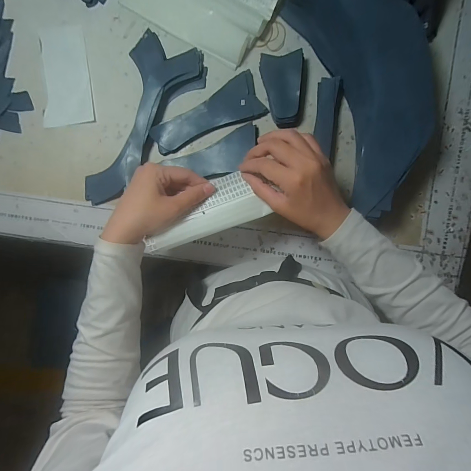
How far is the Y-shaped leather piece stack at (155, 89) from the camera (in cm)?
44.4
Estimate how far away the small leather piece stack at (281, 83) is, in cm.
43.4
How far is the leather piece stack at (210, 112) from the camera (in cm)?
44.4
